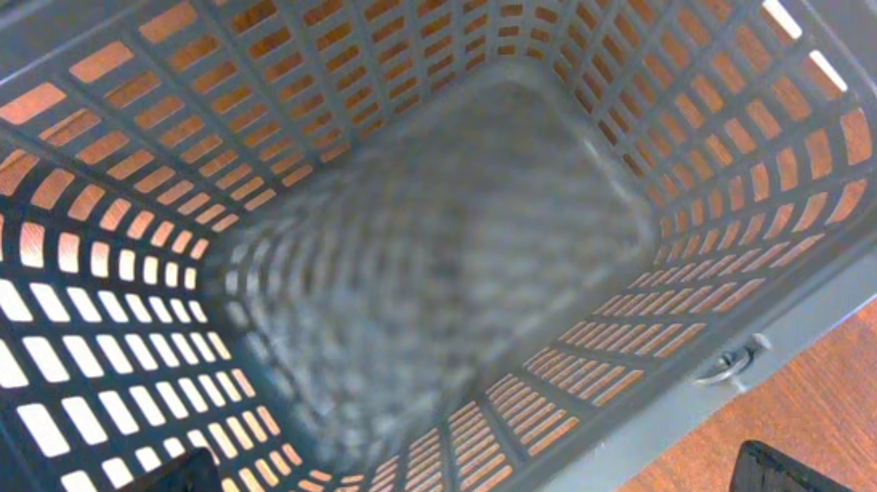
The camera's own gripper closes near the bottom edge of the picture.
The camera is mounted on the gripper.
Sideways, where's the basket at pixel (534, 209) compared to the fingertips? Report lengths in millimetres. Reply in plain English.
The side offset from the fingertips to the basket at pixel (534, 209) works out to 46 mm right.

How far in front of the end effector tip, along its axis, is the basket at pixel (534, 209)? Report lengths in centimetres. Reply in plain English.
Looking down the gripper's axis, the fingertips are behind the basket at pixel (534, 209) by 37.5 cm.

